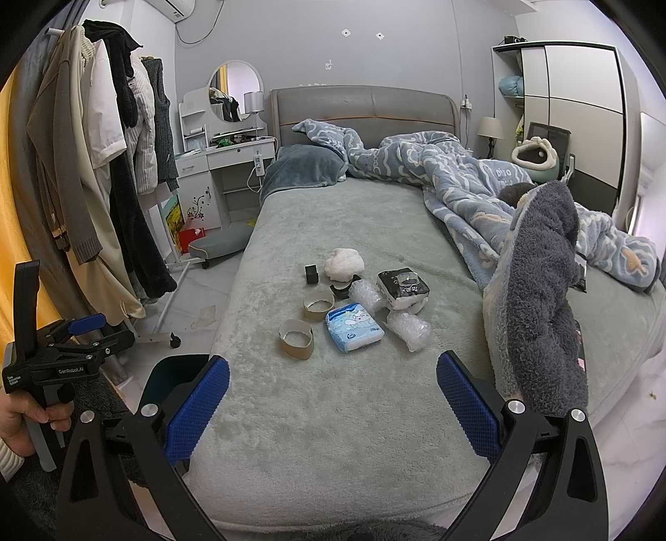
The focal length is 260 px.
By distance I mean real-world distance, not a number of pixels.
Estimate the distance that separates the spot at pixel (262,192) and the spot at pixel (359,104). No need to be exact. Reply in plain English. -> They're about 113 centimetres apart.
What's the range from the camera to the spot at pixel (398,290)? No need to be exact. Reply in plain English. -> Somewhere near 33 centimetres.
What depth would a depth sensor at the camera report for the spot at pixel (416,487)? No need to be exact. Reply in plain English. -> That's 16 centimetres.
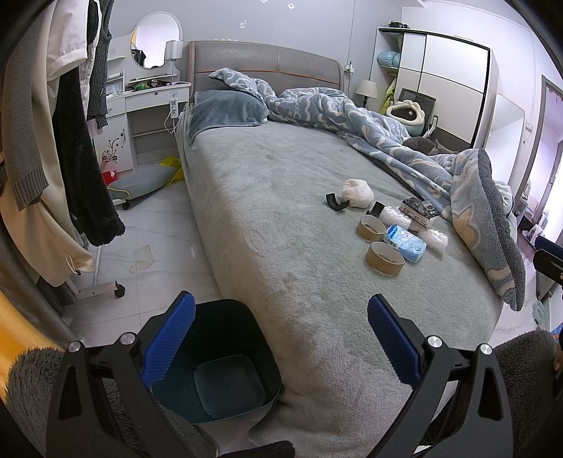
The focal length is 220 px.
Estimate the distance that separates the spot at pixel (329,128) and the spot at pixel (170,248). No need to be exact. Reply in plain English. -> They're about 98 centimetres apart.
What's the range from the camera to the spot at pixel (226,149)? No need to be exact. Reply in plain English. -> Somewhere near 64 centimetres.
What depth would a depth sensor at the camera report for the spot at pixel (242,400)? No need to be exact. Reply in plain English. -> That's 43 centimetres.
